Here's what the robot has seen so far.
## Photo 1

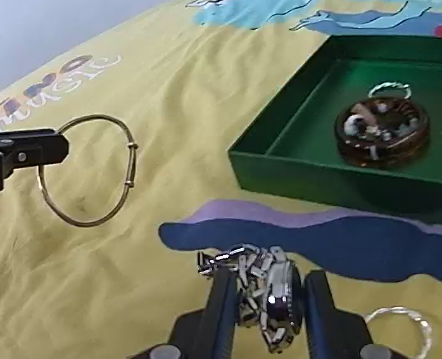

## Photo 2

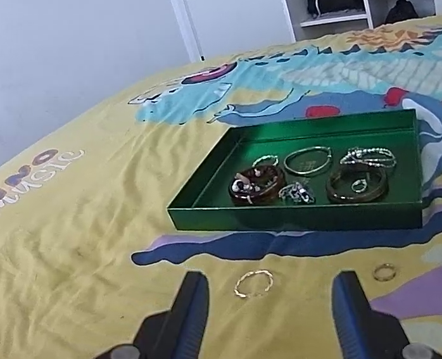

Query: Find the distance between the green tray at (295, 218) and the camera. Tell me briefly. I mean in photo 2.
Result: 412 mm from the camera.
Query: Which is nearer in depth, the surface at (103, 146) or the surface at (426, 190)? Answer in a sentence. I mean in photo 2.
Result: Pretty sure it's the surface at (426, 190).
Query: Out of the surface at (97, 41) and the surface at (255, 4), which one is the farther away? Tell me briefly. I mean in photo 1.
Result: Probably the surface at (97, 41).
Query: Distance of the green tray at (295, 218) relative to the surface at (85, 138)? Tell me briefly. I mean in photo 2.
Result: ~777 mm
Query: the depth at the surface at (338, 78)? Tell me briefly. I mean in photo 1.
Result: Close to 381 mm.
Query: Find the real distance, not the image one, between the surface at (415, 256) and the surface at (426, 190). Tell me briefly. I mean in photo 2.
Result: Approximately 100 mm.
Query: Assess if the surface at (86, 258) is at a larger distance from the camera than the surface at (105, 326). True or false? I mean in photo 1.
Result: true
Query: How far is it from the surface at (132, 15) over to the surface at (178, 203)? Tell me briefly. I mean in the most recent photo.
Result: approx 2328 mm
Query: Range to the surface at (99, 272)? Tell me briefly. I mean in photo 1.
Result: Approximately 277 mm.
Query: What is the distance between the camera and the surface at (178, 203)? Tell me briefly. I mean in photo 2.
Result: Approximately 508 mm.
